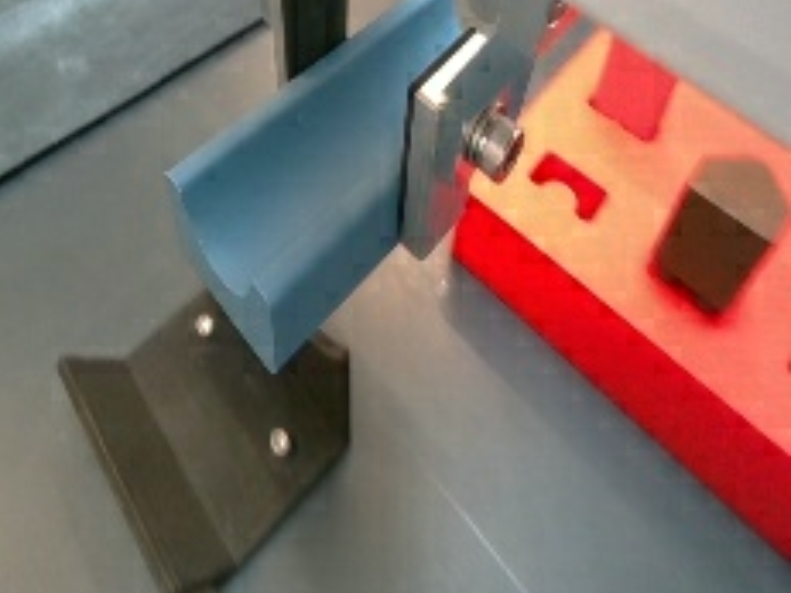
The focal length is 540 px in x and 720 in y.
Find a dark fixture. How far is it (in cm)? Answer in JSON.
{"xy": [210, 447], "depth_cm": 29.0}
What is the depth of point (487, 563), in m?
0.265
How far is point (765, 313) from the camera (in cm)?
27.2
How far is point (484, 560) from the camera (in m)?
0.266
